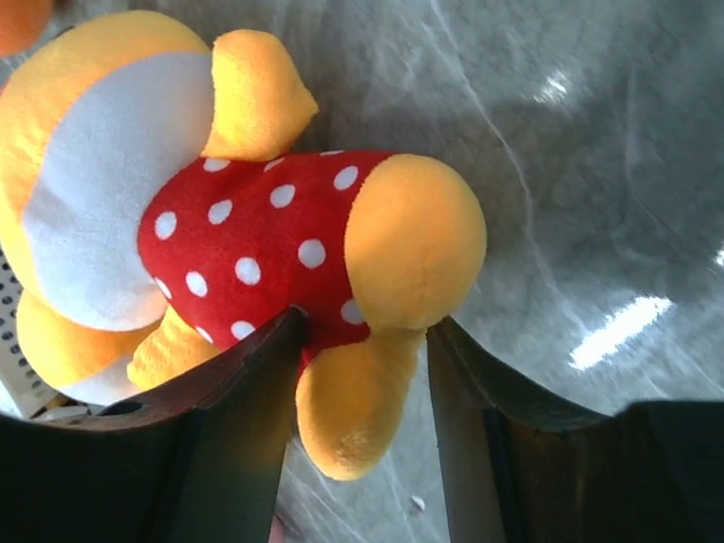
Estimate the distance from the camera to pixel column 640, row 154. In millimetres, please. Digits only.
116
Estimate the distance from the camera to pixel column 567, row 42. In millimetres, please. Digits only.
114
Estimate the distance from the camera to pixel column 248, row 503. In millimetres, please. Digits only.
96
